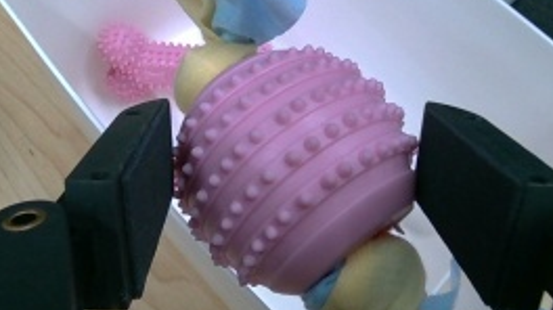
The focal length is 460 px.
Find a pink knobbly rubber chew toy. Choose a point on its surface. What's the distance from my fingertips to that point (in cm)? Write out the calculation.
Where the fingertips would meet: pixel (295, 145), depth ≈ 11.2 cm
Pink knobbly rubber chew toy: pixel (135, 61), depth ≈ 30.0 cm
Ahead = object depth - fingertip depth = 30.0 - 11.2 = 18.8 cm
Right of the fingertips ≈ -9.0 cm
Down from the fingertips ≈ -4.4 cm
Distance = √(ahead² + right² + down²) = √(18.8² + (-9.0)² + (-4.4)²) = 21.3 cm
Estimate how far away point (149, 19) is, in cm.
33.2
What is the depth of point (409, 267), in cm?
8.9
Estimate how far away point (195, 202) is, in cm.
9.7
